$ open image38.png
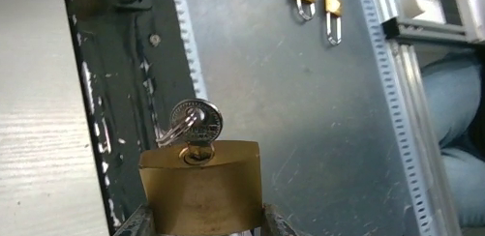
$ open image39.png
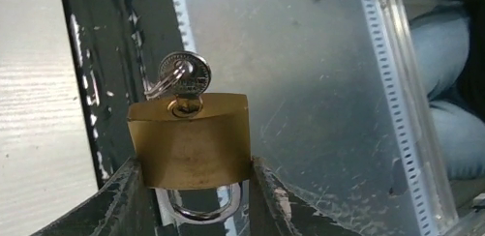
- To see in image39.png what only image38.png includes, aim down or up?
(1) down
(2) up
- (2)
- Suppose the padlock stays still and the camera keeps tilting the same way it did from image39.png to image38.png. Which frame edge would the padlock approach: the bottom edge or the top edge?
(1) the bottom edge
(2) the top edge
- (1)
